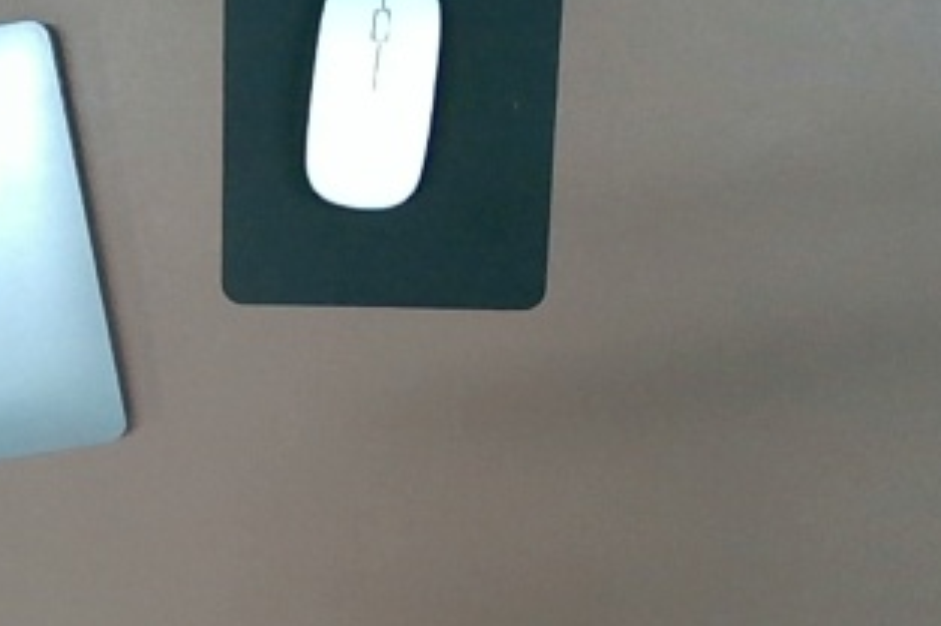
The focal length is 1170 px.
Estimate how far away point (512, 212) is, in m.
0.588
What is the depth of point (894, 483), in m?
0.614
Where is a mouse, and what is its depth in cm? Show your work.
Location: (380, 40)
Endpoints: (314, 82), (433, 94)
Apparent size = sqrt((433 - 314)**2 + (94 - 82)**2) = 120 px
Real size ~ 5.7 cm
Distance from the camera = focal length * real size / apparent size = 1170 * 5.7 / 120 = 55.6 cm
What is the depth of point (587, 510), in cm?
61.9
